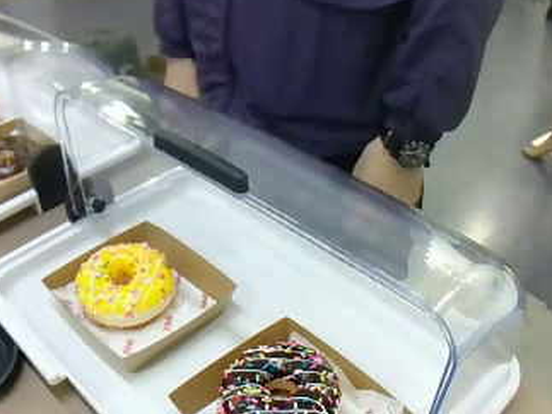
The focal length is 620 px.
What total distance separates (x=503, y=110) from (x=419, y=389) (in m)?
2.617

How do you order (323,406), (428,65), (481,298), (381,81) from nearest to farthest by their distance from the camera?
(481,298) < (323,406) < (428,65) < (381,81)

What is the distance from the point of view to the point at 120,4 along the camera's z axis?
11.591 feet

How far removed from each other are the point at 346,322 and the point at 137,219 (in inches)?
10.43

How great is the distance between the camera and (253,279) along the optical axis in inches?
23.66

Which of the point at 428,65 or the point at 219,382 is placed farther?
the point at 428,65

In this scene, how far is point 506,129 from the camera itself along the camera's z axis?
8.864 feet

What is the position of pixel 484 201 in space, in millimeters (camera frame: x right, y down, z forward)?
(790, -37, 2257)

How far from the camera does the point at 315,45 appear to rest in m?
0.737

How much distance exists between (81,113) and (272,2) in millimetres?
280

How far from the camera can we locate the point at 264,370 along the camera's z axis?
46.2 cm

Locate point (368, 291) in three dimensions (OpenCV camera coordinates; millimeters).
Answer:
(90, 80, 588)

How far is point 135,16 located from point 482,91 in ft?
6.560

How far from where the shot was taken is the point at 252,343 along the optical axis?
49.5cm

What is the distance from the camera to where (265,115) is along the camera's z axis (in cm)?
82.7

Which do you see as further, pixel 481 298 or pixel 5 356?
pixel 5 356

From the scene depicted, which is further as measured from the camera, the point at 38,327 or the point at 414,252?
the point at 38,327

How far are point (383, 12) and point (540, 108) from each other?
2488mm

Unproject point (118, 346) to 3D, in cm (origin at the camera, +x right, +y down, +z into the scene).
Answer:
(-13.7, 12.1, 51.9)

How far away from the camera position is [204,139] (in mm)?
440

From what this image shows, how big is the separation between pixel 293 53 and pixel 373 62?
0.100 meters

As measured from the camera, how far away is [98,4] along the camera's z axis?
344.8cm

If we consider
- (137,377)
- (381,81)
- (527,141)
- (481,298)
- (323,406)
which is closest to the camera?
(481,298)
